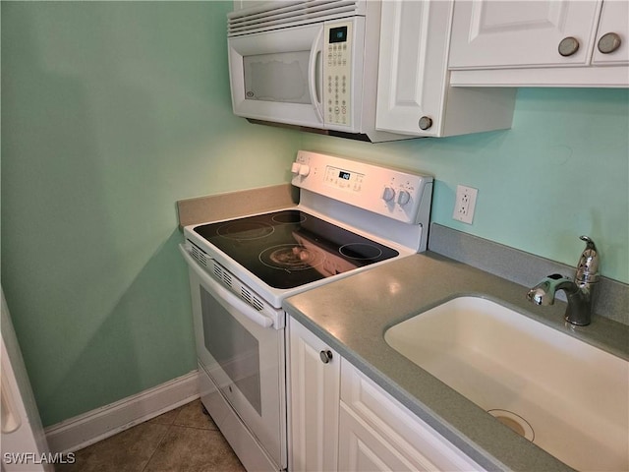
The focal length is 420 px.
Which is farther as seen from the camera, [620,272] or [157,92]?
[157,92]

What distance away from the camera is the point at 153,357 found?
193cm

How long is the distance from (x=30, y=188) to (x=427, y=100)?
1.33 metres

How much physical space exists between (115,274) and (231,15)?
1.11m

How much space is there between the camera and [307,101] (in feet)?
4.63

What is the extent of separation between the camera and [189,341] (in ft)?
6.59

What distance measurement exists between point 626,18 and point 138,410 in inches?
85.1

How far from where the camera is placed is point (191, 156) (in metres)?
1.75

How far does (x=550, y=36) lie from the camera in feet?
2.66

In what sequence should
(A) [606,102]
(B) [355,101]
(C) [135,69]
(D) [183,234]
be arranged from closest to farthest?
(A) [606,102], (B) [355,101], (C) [135,69], (D) [183,234]

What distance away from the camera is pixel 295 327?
1201mm

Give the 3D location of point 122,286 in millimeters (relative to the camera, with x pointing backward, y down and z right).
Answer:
(-1748, 209, -793)

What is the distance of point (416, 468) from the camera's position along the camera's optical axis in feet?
2.91

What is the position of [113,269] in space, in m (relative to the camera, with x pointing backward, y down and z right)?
(-1.71, 0.14, -0.81)

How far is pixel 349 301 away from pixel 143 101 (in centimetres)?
109

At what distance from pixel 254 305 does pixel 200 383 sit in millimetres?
950

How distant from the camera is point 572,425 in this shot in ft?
3.33

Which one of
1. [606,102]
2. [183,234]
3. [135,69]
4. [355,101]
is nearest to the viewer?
[606,102]

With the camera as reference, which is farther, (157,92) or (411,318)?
(157,92)

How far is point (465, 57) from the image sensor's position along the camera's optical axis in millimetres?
979

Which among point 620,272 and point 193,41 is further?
point 193,41

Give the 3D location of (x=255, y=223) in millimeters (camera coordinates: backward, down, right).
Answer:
(-1846, -54, -259)

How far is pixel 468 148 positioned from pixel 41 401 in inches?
73.7
